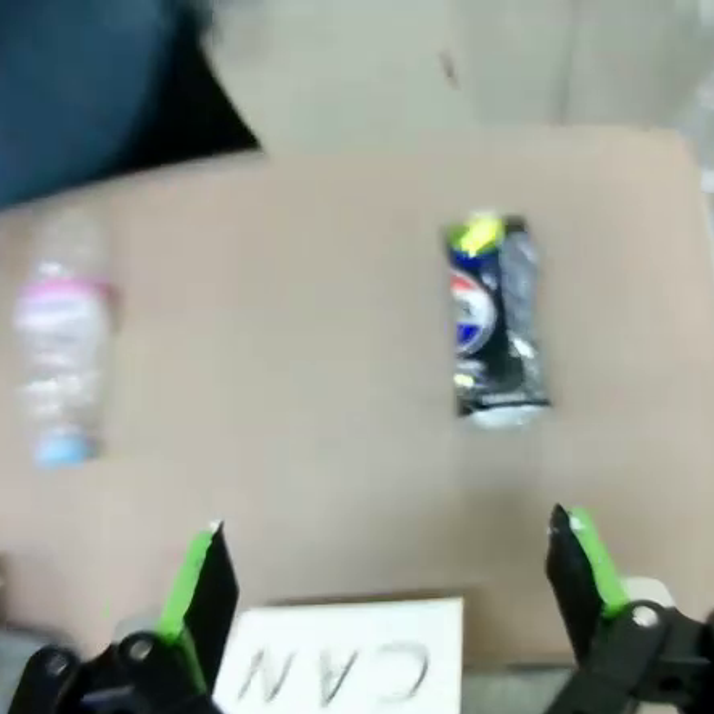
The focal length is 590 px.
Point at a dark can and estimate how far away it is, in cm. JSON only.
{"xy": [499, 322], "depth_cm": 29.6}
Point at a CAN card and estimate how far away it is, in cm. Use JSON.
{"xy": [336, 677], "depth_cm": 27.0}
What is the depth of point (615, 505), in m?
0.316
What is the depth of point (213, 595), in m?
0.129
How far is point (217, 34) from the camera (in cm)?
137.9
